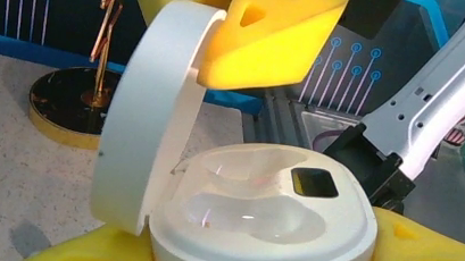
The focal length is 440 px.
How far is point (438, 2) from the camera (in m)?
0.706
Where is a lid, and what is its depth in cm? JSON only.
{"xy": [159, 94], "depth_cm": 6.6}
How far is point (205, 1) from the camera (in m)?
0.102
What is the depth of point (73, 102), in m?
0.545
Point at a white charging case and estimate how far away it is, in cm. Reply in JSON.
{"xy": [263, 227], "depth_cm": 7.0}
